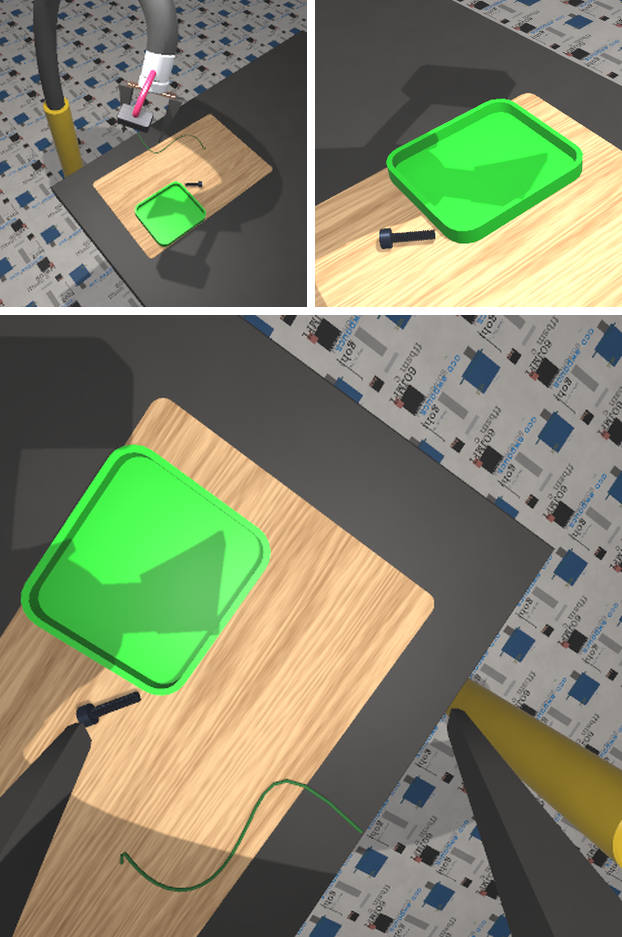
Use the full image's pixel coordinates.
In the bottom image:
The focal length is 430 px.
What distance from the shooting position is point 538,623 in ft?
4.053

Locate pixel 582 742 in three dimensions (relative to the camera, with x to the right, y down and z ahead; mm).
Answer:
(830, 354, 1315)

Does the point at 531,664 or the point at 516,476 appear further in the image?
the point at 531,664

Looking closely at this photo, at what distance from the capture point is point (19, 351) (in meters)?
0.334

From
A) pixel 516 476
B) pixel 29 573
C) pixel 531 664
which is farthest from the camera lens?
pixel 531 664

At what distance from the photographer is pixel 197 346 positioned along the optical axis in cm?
34.7

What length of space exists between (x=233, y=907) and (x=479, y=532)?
436 mm

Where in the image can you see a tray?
[145, 572]

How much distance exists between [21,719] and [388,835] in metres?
1.170

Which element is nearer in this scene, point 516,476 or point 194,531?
point 194,531

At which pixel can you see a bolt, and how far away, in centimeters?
(102, 709), 37.1 centimeters

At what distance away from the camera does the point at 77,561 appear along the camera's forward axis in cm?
36.0

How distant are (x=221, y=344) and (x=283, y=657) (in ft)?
0.865

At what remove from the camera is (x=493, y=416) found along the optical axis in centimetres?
112.6

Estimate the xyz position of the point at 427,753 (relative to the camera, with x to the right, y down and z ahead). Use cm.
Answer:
(34.0, 37.3, 126.4)

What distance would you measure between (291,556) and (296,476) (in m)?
0.068

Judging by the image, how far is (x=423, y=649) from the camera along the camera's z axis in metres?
0.410

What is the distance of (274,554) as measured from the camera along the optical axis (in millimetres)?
379

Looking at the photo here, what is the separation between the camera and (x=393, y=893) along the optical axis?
1330 mm
